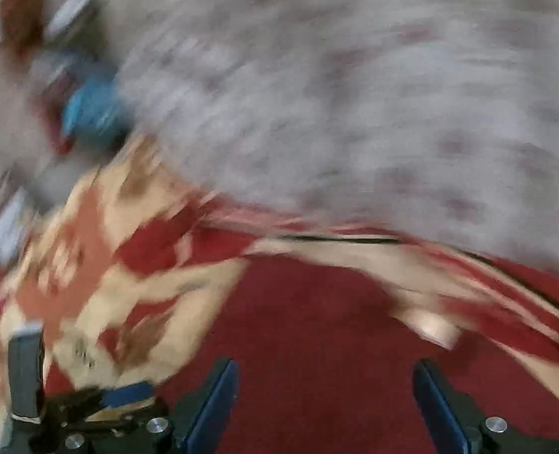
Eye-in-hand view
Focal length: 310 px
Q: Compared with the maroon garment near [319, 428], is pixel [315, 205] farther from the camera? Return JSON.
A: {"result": true}
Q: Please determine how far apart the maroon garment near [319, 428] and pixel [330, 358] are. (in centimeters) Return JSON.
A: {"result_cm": 6}
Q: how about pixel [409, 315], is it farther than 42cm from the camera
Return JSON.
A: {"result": false}
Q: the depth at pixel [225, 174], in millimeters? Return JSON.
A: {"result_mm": 438}
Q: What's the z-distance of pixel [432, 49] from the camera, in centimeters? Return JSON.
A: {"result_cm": 21}
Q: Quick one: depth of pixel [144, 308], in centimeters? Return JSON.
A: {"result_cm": 40}
